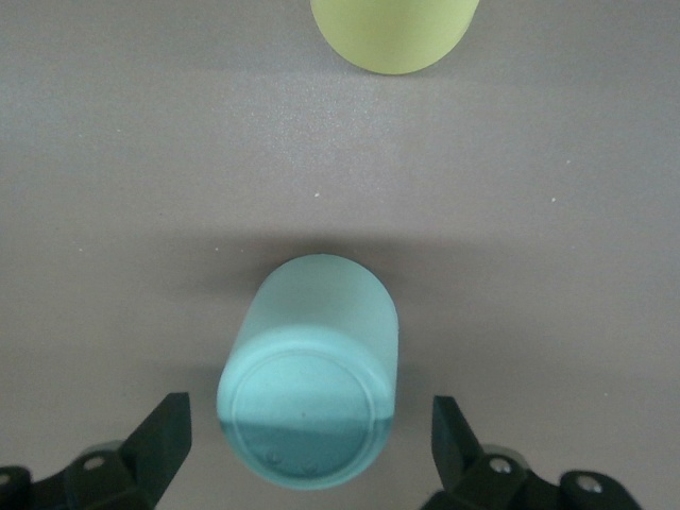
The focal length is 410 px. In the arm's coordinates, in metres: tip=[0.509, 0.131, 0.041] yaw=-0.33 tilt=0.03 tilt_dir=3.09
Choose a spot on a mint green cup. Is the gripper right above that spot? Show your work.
Mint green cup: at (308, 398)
Spot straight below the gripper: (315, 406)
Error right in the image ~ 0.002 m
Error up in the image ~ 0.023 m
Image right, in the arm's axes = (cos(yaw), sin(yaw)) = (cos(-0.33), sin(-0.33)) = (0.946, -0.324)
Image up, in the arm's axes = (-sin(yaw), cos(yaw)) = (0.324, 0.946)
Move = error right * image right + error up * image up = 0.002 * (0.946, -0.324) + 0.023 * (0.324, 0.946) = (0.009, 0.021) m
Target = tip + move = (0.509, 0.131) + (0.009, 0.021) = (0.518, 0.152) m
Distance to move = sqrt(0.009**2 + 0.021**2) = 0.023 m
Lined up (within 0.02 m)? 0.023 >= 0.02, so no
